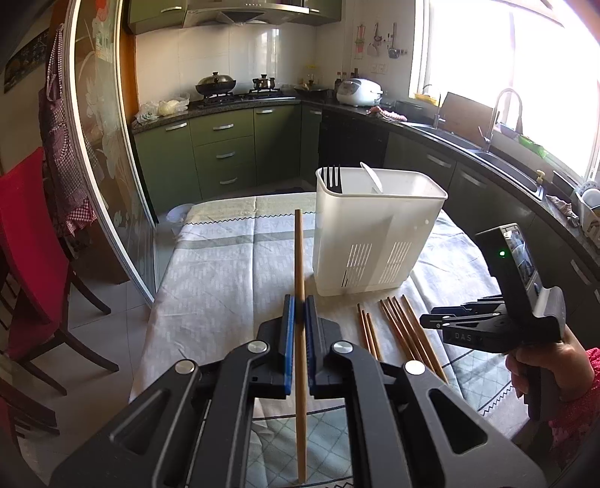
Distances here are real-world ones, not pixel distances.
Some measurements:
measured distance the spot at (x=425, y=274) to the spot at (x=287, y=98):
1.7 m
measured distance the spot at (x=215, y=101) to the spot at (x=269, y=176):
0.8 m
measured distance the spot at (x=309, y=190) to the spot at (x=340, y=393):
1.9 m
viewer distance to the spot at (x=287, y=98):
1.5 m
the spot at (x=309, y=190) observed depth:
1.9 m
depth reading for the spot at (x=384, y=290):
0.3 m
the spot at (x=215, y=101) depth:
1.4 m
